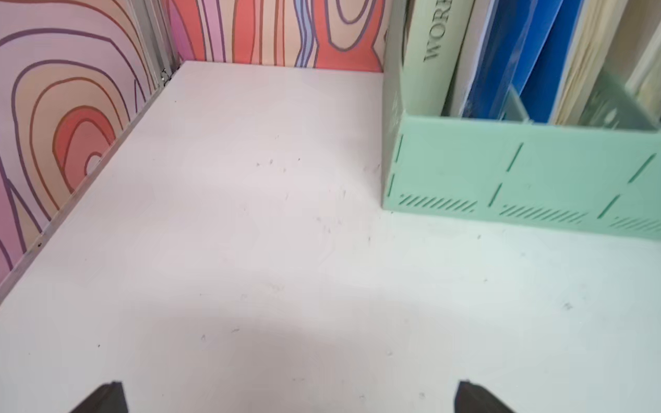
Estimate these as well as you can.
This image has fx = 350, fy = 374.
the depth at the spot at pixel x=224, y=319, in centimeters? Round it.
24 cm.
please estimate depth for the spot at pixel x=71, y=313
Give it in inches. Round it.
9 in.
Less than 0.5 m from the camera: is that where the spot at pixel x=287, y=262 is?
Yep.
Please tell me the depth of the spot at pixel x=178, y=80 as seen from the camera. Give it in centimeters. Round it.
44 cm.
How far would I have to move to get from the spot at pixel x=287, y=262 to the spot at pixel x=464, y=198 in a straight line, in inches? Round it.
6 in.
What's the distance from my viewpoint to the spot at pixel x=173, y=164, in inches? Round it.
13 in.
